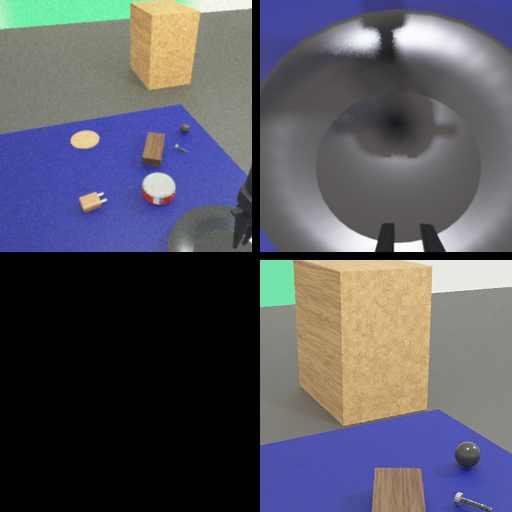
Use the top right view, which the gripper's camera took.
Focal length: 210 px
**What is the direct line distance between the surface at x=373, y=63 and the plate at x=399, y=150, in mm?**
approx 75mm

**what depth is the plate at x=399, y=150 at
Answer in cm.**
I'd say 17.9cm.

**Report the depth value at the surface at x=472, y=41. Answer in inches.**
I'd say 5.6in.

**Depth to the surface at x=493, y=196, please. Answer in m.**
Looks like 0.181m.

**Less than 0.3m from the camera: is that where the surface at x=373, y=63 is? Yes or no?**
Yes.

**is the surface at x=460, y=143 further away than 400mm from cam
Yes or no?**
No.

